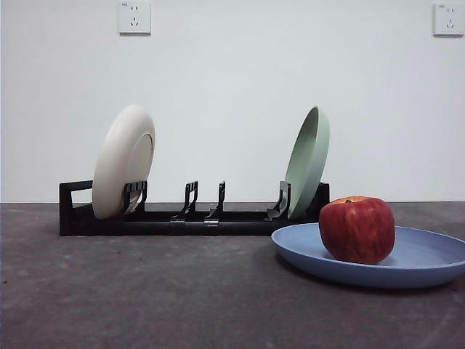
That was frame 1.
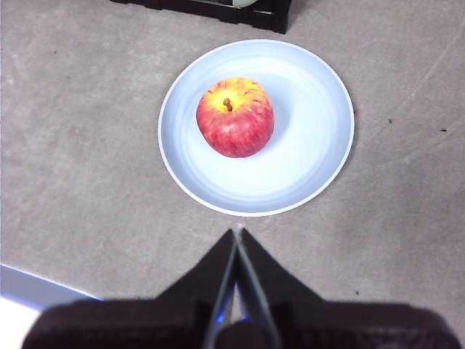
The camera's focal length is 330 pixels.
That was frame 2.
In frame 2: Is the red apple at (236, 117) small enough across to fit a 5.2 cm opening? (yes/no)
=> No
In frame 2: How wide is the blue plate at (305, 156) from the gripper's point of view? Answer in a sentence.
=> My estimate is 19.8 cm.
